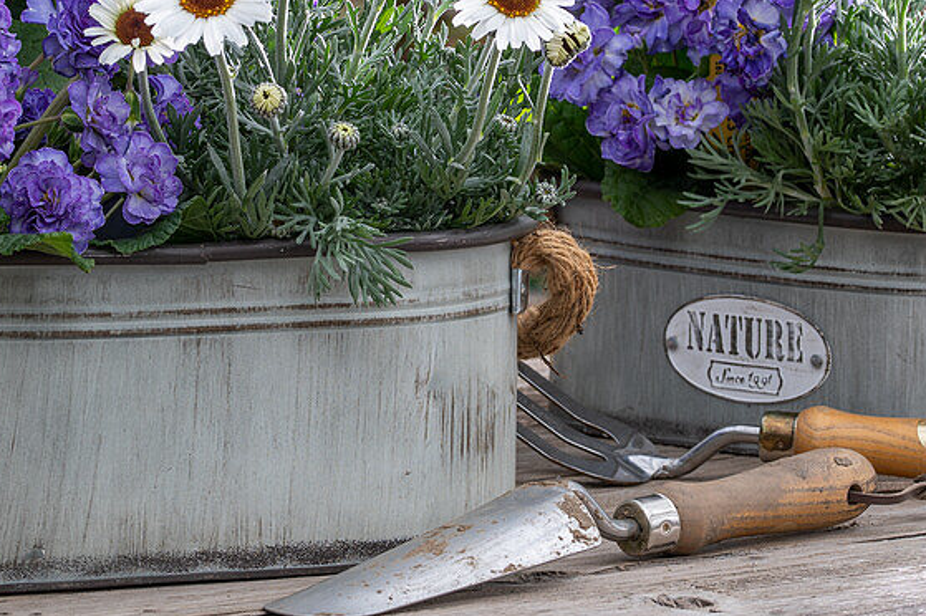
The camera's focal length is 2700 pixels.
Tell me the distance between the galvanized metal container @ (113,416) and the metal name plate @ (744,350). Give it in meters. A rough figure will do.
Around 0.34m.
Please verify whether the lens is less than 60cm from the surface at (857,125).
no
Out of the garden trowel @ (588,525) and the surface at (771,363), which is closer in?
The nearer one is the garden trowel @ (588,525).
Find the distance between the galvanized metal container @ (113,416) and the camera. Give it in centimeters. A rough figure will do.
About 103cm from the camera.
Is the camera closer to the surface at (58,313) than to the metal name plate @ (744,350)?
yes
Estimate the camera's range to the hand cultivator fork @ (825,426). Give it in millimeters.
The camera is 1160mm from the hand cultivator fork @ (825,426).
